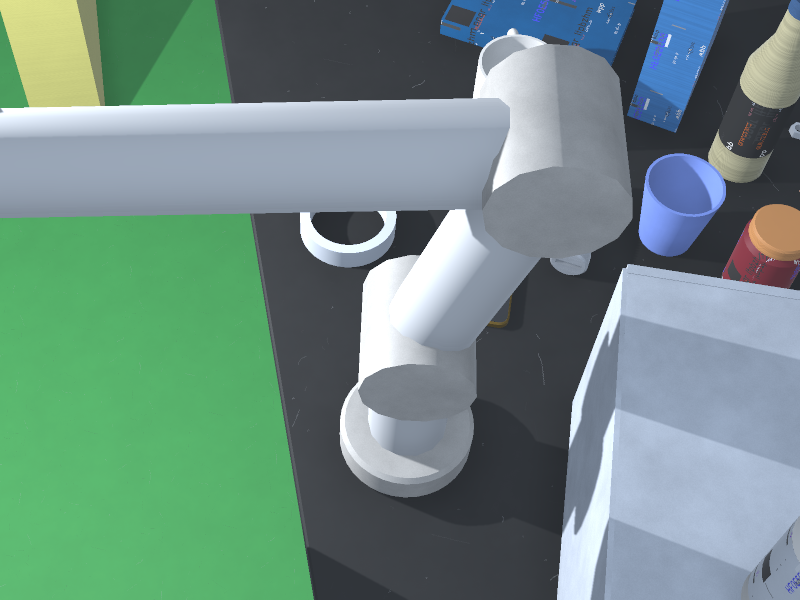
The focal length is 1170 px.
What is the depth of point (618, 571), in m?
0.768
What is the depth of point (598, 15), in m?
1.341
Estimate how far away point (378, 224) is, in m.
1.186
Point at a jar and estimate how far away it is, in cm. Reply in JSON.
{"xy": [767, 248], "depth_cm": 107.6}
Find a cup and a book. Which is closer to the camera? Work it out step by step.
Cup: pixel (681, 194), depth: about 118.7 cm
Book: pixel (542, 22), depth: about 133.0 cm
Depths: 118.7 < 133.0
Closer to the camera: cup
